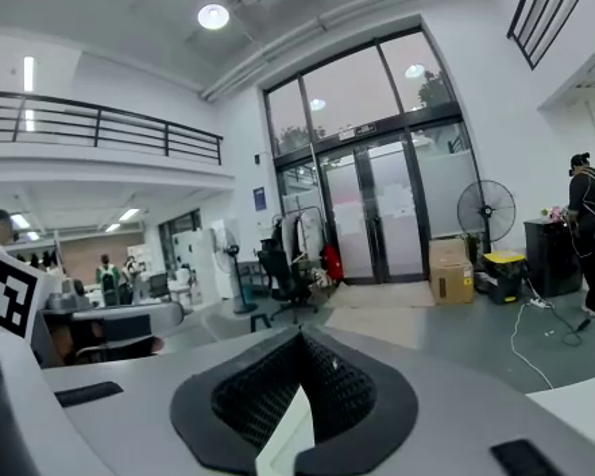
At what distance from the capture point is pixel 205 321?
111.0cm

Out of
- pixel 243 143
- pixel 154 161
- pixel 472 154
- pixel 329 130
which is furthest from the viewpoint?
pixel 243 143

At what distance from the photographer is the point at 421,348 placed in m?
1.517

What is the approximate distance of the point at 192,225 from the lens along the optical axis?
17.940ft

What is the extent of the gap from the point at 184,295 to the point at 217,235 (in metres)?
2.024

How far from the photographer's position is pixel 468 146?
233.3 centimetres

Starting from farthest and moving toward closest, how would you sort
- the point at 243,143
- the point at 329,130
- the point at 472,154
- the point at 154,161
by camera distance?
the point at 243,143
the point at 329,130
the point at 154,161
the point at 472,154

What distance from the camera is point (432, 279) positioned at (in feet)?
7.529

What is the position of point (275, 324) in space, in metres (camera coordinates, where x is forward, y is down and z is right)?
(2.583, 1.138, -0.284)

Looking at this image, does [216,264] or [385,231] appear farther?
[216,264]

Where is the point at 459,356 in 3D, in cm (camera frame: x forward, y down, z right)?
(125.4, 97.5, 128.8)

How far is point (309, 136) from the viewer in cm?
361.7

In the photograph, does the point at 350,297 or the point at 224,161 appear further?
the point at 224,161

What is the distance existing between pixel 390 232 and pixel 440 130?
6.010 feet

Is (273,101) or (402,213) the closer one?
(402,213)

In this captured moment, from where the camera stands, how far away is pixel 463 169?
2444 mm

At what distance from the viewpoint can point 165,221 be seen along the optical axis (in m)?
5.628

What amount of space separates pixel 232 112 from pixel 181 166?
196.0cm

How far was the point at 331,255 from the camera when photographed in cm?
324.1

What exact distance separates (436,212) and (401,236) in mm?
667

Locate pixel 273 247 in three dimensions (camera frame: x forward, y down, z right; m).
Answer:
(2.555, 0.120, -0.304)

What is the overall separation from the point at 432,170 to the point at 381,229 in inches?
49.08

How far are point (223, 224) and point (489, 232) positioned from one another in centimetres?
455.3
